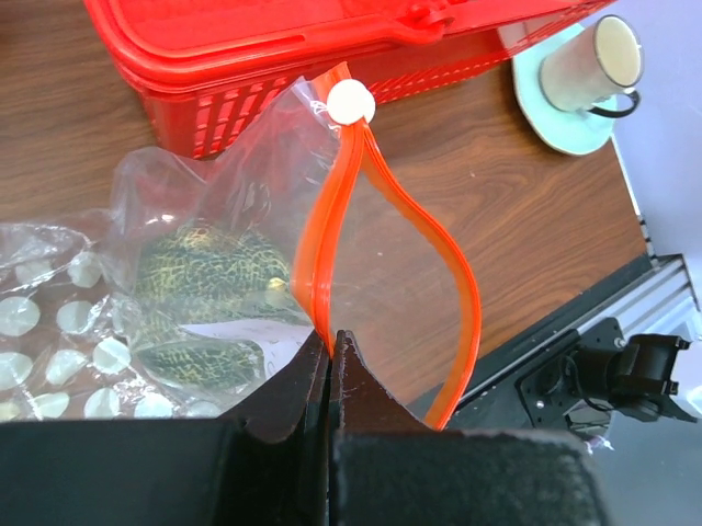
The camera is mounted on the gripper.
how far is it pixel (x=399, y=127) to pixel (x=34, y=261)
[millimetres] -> Around 373 mm, point to point.
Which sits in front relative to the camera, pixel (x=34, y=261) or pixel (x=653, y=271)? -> Pixel (x=34, y=261) is nearer.
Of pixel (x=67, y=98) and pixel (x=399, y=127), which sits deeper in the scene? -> Pixel (x=399, y=127) sits farther back.
